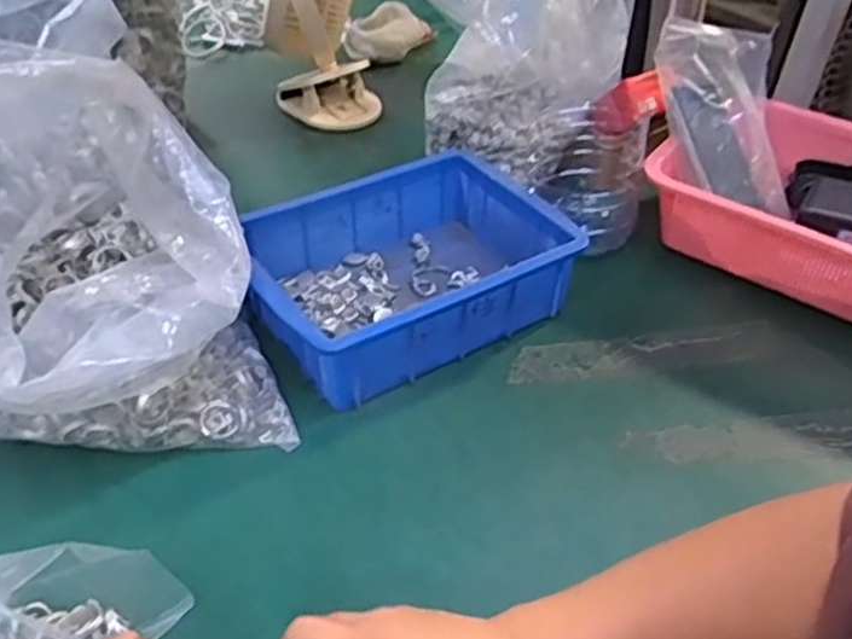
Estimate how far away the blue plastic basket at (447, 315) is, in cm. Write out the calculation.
Opposite edges: (271, 333), (550, 205)
Real span ≈ 25.0 cm
Apparent span = sqrt((550 - 271)^2 + (333 - 205)^2) = 307 px
Focal length ≈ 770 px
Distance = focal length * real span / apparent span = 770 * 25.0 / 307 = 62.7 cm
